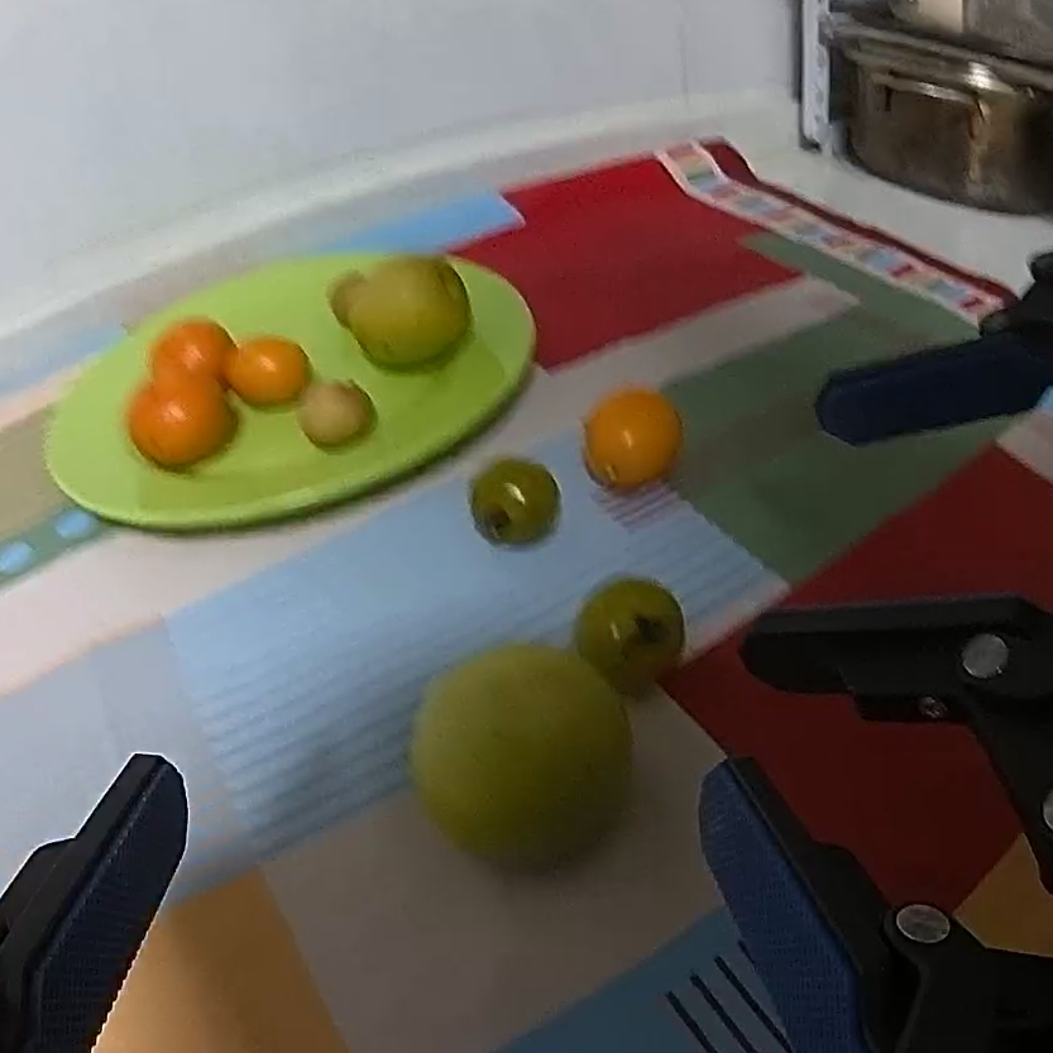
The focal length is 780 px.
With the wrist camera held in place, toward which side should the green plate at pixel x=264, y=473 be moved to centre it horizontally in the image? right
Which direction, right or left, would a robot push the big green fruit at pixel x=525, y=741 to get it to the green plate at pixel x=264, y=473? left
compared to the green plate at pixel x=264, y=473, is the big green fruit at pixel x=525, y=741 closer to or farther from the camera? closer
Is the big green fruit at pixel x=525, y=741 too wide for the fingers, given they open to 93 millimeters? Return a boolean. false
